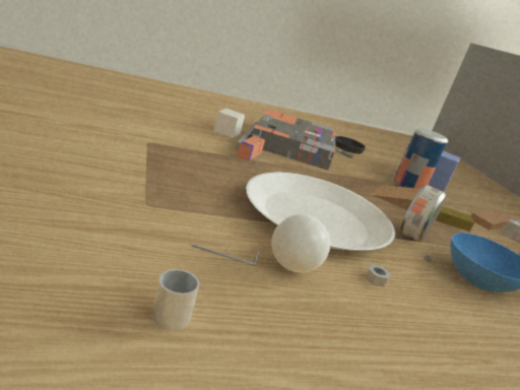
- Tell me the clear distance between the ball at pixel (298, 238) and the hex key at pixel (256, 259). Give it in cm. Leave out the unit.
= 2
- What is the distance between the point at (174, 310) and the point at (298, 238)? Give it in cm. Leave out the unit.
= 17
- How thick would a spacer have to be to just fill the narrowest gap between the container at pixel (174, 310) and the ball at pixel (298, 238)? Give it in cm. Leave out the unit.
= 13
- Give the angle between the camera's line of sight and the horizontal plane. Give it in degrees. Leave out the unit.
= 24
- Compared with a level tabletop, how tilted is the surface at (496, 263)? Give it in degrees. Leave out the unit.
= 52
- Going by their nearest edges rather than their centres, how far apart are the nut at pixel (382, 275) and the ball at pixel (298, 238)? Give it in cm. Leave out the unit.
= 7
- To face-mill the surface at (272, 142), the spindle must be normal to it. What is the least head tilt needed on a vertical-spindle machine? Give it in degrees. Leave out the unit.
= 90
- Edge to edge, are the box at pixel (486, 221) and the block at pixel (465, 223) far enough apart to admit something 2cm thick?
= Yes.
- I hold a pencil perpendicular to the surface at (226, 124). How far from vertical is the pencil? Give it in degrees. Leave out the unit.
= 90
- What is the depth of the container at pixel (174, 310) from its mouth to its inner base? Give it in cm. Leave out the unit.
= 3
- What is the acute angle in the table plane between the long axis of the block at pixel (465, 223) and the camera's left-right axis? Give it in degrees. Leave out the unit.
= 12
